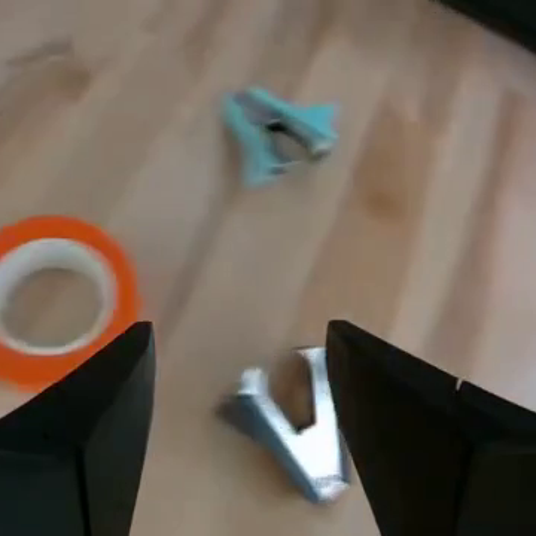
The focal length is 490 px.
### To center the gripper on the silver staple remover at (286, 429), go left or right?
Right

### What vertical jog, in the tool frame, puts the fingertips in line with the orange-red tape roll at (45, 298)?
0.8 in down

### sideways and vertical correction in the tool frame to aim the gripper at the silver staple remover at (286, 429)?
0.7 in right / 2.5 in down

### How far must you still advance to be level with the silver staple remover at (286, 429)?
Approx. 2.0 in

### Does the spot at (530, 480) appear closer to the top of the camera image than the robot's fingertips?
No

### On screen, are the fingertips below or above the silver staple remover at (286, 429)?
Above

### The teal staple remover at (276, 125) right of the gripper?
Yes

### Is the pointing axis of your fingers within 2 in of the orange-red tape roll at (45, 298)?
No

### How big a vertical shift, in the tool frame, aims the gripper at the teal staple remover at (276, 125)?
1.5 in up

